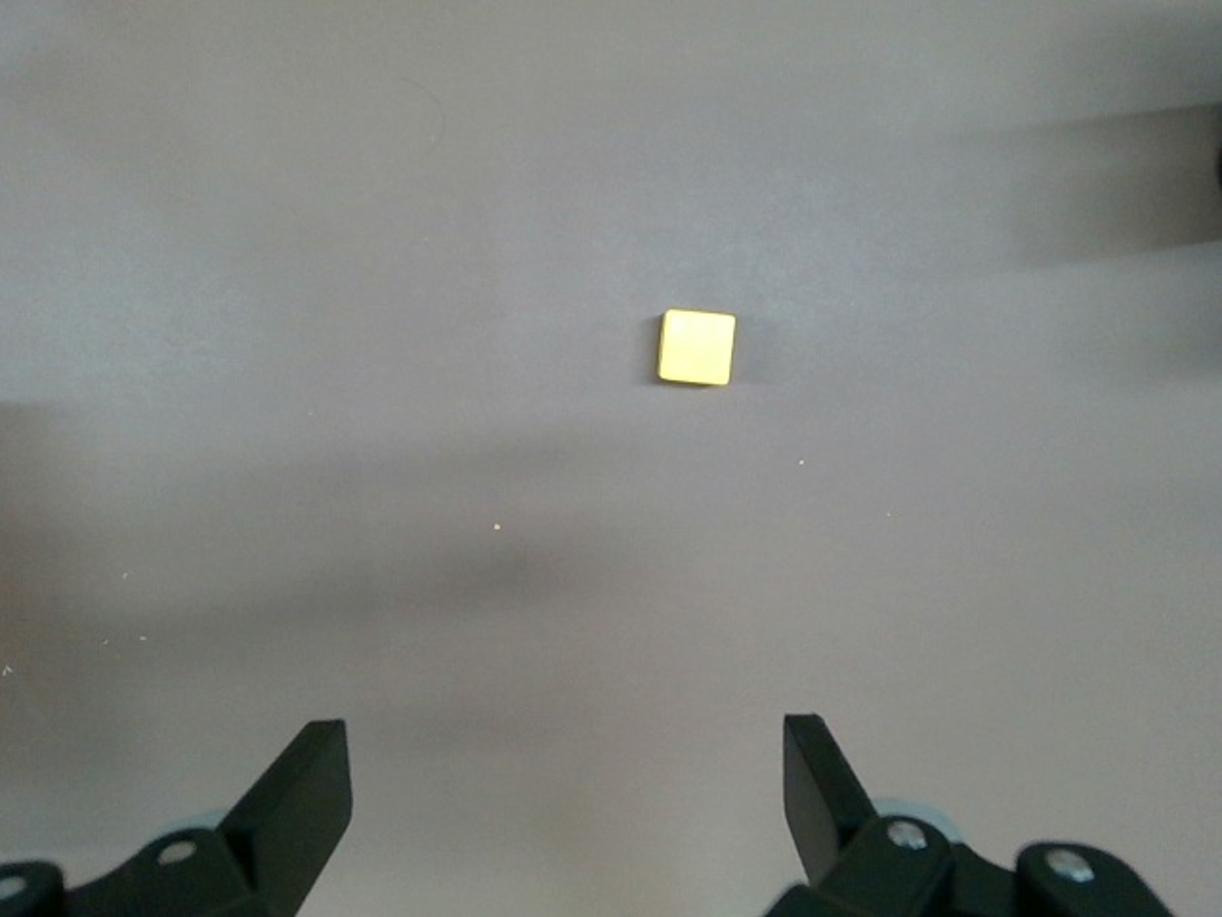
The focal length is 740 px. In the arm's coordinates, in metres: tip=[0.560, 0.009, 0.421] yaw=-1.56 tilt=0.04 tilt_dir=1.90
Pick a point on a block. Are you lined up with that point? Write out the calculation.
Block: at (697, 339)
Spot straight below the gripper: (618, 467)
Offset right in the image ≈ 0.059 m
Offset up in the image ≈ 0.097 m
Image right, in the arm's axes = (cos(yaw), sin(yaw)) = (cos(-1.56), sin(-1.56)) = (0.011, -1.000)
Image up, in the arm's axes = (-sin(yaw), cos(yaw)) = (1.000, 0.011)
Move = offset right · image right + offset up · image up = 0.059 · (0.011, -1.000) + 0.097 · (1.000, 0.011) = (0.098, -0.058) m
Goal = tip + move = (0.560, 0.009) + (0.098, -0.058) = (0.658, -0.049) m
Distance to move = √(0.098² + (-0.058)²) = 0.114 m
Lined up (within 0.02 m)? 0.114 ≥ 0.02, so no
